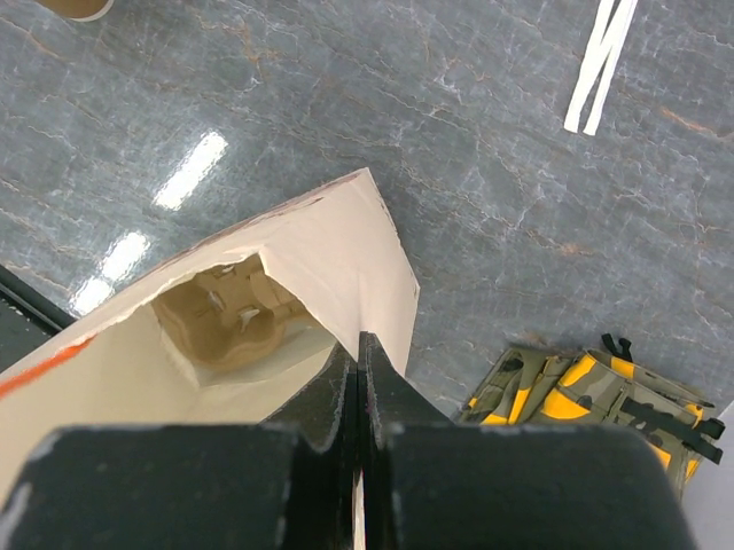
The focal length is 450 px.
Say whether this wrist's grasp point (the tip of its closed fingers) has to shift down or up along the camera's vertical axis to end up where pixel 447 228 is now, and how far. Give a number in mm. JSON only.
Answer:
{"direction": "up", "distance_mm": 68}

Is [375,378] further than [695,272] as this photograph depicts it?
No

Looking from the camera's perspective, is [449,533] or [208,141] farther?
[208,141]

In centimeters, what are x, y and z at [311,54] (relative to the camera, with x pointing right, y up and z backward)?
(-5.0, 20.6, -41.4)

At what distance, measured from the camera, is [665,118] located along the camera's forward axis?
453mm

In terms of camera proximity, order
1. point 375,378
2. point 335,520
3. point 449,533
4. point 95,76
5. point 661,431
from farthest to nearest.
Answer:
1. point 661,431
2. point 95,76
3. point 375,378
4. point 335,520
5. point 449,533

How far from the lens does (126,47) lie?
39.9cm

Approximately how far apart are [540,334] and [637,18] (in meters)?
0.327

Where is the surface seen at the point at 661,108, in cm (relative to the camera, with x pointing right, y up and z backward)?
(30.2, 17.1, -45.2)

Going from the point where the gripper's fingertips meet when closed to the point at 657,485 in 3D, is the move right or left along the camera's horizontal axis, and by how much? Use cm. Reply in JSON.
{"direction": "right", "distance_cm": 2.3}

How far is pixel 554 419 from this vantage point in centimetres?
43.1

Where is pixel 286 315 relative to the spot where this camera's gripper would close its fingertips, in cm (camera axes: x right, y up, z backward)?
(-6.3, -1.2, -22.4)

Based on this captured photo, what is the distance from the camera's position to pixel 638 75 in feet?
1.461

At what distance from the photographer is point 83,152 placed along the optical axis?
16.02 inches

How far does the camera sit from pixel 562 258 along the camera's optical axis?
461 millimetres

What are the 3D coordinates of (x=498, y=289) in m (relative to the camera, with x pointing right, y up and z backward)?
(0.137, -0.014, -0.459)

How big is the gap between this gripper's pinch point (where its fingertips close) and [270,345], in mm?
228

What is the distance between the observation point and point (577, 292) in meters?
0.468

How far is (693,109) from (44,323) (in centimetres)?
67.9

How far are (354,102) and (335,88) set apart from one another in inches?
0.87

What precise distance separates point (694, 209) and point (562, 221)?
147mm

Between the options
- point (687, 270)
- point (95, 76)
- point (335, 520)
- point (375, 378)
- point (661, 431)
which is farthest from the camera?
point (687, 270)

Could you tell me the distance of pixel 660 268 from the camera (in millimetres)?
473

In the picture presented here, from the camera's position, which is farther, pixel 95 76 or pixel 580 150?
pixel 580 150

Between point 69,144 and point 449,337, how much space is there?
404 millimetres

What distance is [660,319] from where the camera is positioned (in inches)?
18.91

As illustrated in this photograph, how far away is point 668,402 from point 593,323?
101 mm
